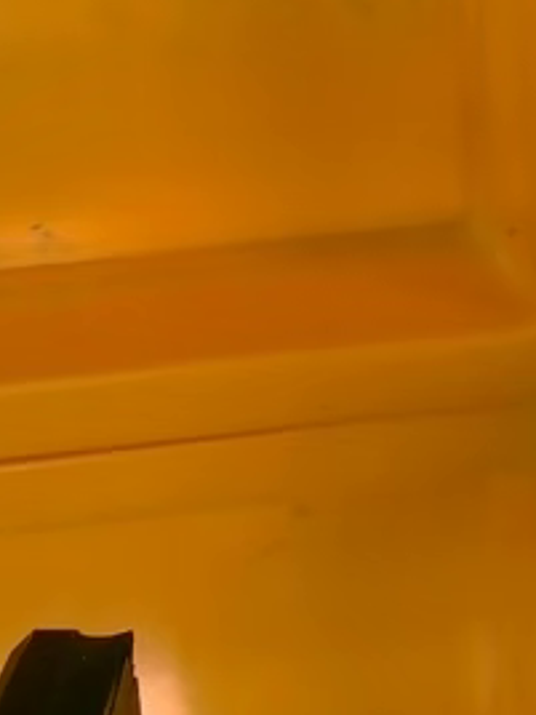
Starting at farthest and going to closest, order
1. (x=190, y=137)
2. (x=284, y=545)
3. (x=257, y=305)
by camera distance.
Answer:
(x=284, y=545), (x=190, y=137), (x=257, y=305)

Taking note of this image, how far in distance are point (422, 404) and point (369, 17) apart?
0.097 m

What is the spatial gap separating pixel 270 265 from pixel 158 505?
0.222ft

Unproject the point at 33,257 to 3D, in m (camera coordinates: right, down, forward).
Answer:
(-0.058, -0.025, 0.266)

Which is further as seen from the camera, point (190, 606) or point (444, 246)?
point (190, 606)

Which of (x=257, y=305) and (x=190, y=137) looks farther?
(x=190, y=137)

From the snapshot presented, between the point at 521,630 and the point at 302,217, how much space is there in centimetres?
13.6

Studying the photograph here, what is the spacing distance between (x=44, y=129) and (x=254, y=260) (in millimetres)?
60

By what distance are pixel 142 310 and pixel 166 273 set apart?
0.96 inches

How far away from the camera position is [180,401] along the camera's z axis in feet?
0.688

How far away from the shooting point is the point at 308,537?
0.966ft

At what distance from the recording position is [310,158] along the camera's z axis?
0.257 m

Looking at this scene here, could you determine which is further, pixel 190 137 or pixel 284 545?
pixel 284 545

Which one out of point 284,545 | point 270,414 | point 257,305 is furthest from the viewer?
point 284,545

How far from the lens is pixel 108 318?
234 millimetres

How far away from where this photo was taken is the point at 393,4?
0.242 metres

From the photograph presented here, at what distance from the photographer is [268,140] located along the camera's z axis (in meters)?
0.255

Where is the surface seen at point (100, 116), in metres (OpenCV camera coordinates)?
(-0.041, -0.058, 0.253)

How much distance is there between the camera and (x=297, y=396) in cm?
20.9

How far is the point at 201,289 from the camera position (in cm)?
24.7

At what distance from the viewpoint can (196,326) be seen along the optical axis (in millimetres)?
226

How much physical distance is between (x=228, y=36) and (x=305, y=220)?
0.162 feet

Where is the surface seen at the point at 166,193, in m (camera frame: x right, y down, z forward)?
(-0.025, -0.041, 0.260)
